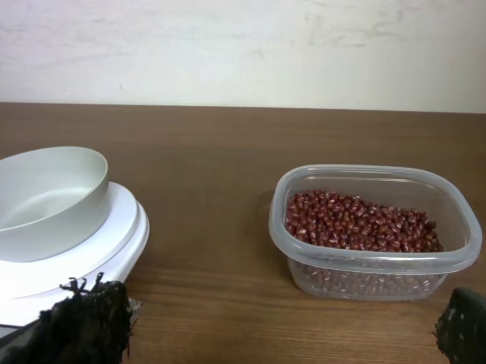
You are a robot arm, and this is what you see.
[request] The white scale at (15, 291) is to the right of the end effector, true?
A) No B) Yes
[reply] A
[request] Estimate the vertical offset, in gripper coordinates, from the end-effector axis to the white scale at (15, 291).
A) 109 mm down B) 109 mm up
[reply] A
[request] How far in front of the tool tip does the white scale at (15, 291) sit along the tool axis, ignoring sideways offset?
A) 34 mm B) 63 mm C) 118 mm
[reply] C
